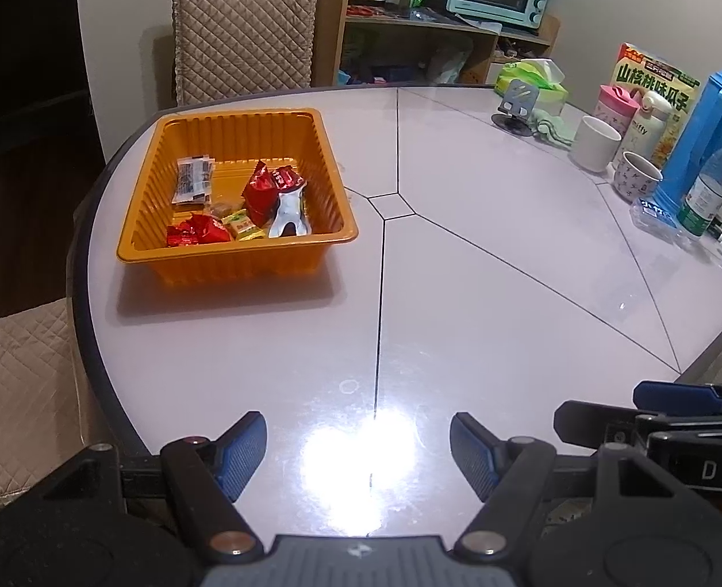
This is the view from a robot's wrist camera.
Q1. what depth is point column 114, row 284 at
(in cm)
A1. 39.4 centimetres

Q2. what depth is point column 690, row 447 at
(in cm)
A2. 9.6 centimetres

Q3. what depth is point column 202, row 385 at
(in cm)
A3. 33.9 centimetres

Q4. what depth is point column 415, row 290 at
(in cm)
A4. 44.2 centimetres

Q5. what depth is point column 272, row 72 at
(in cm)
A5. 121.5 centimetres

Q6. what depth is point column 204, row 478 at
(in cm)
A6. 7.8 centimetres

